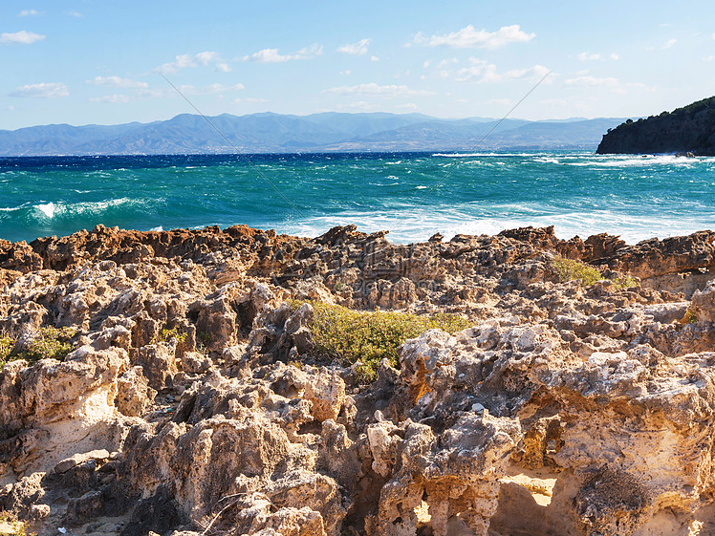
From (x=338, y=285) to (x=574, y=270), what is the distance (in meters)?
3.88

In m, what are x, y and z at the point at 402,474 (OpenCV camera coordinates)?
(0.31, 1.40, 4.24)

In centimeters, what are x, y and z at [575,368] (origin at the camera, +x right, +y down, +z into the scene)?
(157, 72, 450)

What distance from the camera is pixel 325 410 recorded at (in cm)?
531

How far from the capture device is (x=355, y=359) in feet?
22.2

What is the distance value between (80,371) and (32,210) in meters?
27.6

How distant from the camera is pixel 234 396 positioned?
5070mm

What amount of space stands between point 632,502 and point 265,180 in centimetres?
4485

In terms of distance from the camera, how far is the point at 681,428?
4.02 m

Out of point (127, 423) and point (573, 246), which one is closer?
point (127, 423)

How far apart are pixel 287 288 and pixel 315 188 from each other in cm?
3215

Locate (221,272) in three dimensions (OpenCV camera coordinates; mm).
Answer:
(-2338, 82, 10747)

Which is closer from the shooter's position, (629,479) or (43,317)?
(629,479)

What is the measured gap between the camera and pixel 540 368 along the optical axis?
458 centimetres

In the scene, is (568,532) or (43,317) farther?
(43,317)

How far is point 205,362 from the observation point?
7359 millimetres

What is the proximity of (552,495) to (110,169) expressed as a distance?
65.7m

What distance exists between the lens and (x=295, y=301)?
8332 mm

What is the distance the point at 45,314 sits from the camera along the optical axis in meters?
7.92

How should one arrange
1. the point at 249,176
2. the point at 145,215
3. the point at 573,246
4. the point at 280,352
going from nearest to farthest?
the point at 280,352 → the point at 573,246 → the point at 145,215 → the point at 249,176

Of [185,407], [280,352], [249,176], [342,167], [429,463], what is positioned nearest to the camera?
[429,463]

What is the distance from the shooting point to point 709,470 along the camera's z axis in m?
4.43

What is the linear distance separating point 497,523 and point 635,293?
4.75 m
